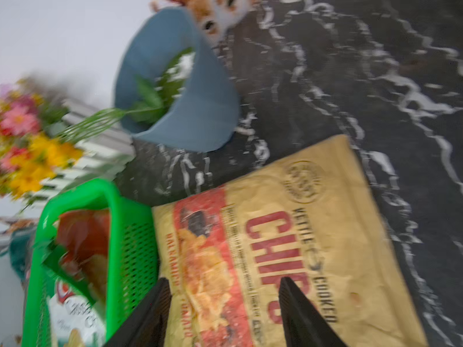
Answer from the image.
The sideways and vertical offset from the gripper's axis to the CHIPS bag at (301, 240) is 3.3 in right and 2.7 in down.
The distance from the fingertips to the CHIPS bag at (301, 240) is 5.8 in.
